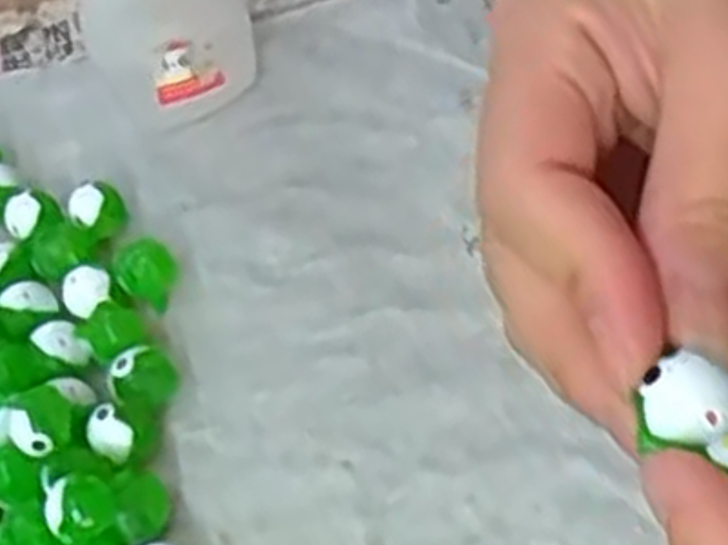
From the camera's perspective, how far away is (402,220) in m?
0.353

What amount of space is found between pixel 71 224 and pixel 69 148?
0.039 m

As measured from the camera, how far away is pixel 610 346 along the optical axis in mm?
195

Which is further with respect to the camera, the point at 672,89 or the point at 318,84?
the point at 318,84

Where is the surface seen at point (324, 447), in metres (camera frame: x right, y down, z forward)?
(-0.009, 0.041, 0.319)

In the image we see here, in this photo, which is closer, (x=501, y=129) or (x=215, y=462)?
(x=501, y=129)

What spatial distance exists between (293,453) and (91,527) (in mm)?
50

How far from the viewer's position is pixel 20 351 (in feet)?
1.089

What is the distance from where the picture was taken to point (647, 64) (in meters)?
0.214

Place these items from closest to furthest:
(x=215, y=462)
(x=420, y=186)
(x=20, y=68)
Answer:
(x=215, y=462)
(x=420, y=186)
(x=20, y=68)

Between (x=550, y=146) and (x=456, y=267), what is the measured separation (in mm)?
136

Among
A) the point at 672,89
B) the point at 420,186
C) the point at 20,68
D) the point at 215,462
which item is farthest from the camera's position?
the point at 20,68

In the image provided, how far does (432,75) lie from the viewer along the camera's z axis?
377mm

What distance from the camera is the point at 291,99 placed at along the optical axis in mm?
380

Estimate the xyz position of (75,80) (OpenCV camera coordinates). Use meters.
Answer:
(-0.087, -0.058, 0.396)

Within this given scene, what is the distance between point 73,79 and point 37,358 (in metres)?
0.104

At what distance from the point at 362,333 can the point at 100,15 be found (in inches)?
4.19

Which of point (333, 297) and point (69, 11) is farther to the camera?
point (69, 11)

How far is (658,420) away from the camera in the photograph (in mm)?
192

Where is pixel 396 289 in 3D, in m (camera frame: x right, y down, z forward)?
(0.008, 0.004, 0.342)

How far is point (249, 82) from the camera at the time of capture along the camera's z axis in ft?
1.253

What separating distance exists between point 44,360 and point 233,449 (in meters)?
0.052

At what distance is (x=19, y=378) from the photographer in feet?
1.078
